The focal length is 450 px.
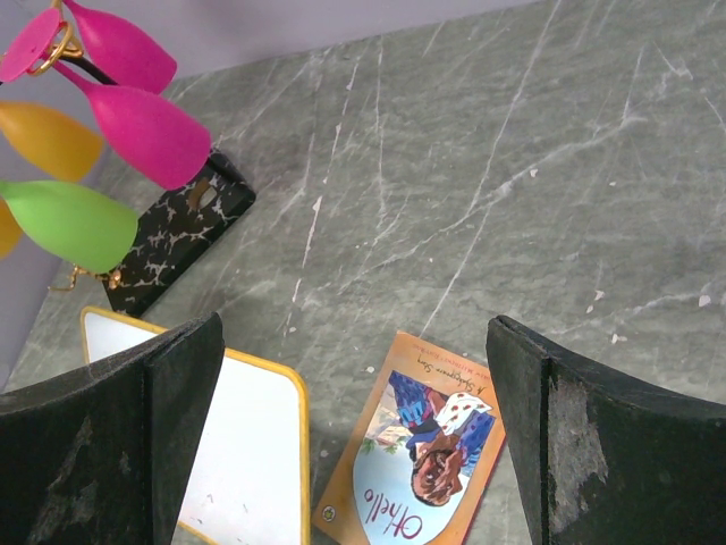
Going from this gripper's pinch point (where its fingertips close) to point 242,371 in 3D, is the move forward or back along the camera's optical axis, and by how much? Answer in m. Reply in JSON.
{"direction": "forward", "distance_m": 0.209}

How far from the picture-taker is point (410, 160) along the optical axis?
0.540 m

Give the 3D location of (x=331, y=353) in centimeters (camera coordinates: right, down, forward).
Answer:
(-4.3, 9.1, 48.3)

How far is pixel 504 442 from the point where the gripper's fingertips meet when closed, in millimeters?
288

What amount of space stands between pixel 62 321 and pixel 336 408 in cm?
51.6

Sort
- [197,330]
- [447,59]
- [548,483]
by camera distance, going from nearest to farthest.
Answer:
[548,483] → [197,330] → [447,59]

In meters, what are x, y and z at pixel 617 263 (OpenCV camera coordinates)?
(0.222, -0.005, 0.400)

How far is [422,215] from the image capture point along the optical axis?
503mm

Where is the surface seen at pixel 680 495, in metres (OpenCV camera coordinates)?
(0.044, 0.032, 0.063)

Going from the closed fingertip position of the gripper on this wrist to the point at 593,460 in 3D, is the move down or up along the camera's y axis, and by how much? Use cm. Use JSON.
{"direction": "down", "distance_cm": 1.9}

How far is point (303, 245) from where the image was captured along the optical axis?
0.557 meters

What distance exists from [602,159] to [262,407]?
39.7cm

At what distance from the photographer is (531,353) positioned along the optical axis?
0.367 feet

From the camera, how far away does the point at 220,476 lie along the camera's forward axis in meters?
0.401

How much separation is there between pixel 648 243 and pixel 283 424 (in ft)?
1.154

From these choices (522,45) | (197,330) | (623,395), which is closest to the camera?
(623,395)

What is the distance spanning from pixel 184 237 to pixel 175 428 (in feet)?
1.848

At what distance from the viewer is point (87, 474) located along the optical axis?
7.5cm

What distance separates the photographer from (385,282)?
0.490 m

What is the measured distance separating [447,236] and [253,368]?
0.245 m

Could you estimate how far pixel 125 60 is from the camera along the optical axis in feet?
1.787

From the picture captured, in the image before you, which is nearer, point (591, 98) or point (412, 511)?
point (412, 511)

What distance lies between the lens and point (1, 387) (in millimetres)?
699

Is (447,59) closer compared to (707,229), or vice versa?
(707,229)

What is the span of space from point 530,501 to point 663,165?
41.6cm

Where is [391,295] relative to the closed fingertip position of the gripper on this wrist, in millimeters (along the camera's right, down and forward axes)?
(25, 12, 331)

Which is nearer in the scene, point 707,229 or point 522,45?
point 707,229
